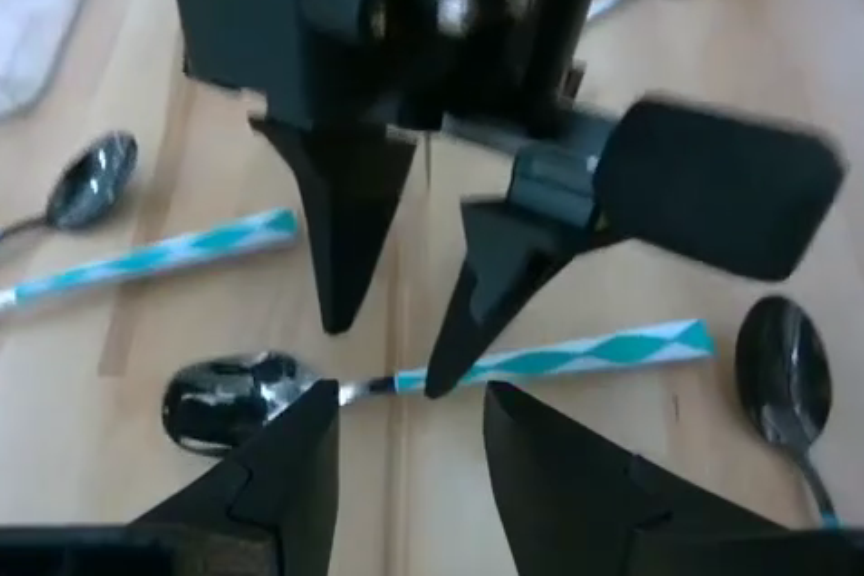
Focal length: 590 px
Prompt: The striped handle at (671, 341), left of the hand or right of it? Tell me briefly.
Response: Confirmed: right.

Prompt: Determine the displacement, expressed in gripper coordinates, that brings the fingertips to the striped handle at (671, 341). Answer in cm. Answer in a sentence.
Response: It's 10.5 centimeters to the right, 3.2 centimeters down and 10.2 centimeters forward in the gripper's frame.

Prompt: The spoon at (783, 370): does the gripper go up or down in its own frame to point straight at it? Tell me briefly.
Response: Move the gripper down.

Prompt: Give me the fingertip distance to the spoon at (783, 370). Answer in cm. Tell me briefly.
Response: That's about 16.9 centimeters.

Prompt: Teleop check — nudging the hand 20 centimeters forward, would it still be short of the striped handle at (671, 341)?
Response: No

